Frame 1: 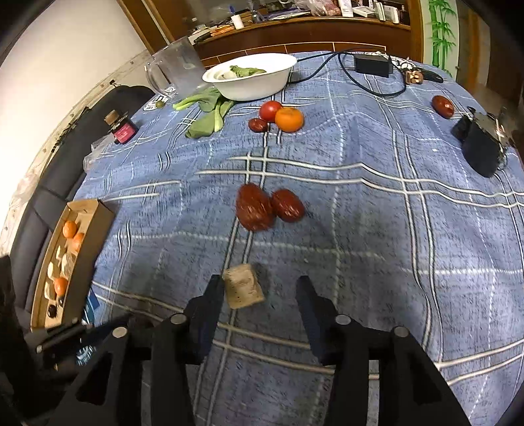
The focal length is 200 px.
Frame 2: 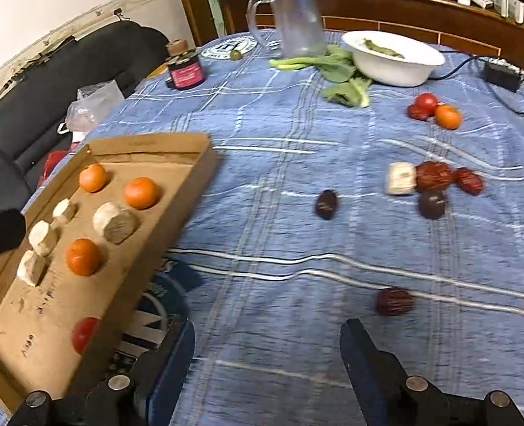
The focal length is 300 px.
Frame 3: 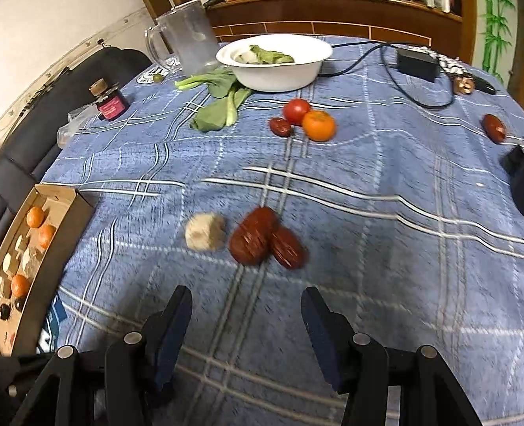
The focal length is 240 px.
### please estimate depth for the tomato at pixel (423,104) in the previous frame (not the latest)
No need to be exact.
0.31 m

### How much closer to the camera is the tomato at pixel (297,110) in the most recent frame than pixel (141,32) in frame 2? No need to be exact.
0.89 m

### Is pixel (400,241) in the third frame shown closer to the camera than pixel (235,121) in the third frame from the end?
yes

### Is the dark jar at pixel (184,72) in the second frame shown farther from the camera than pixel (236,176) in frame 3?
yes

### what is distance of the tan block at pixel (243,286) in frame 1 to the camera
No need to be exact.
0.11 m

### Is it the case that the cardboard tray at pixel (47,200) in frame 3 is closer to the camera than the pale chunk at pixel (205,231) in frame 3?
no

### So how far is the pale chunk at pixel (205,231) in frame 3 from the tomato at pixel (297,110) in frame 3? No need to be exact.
0.15 m

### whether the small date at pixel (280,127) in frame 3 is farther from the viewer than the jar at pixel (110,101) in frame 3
no

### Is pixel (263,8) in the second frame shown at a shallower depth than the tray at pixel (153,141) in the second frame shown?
no

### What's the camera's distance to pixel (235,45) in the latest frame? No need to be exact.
0.29 m

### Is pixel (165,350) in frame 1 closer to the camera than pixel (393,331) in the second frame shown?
yes

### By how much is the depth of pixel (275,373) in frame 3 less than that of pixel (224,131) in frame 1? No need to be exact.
0.14 m

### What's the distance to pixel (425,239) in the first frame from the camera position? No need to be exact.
0.12 m

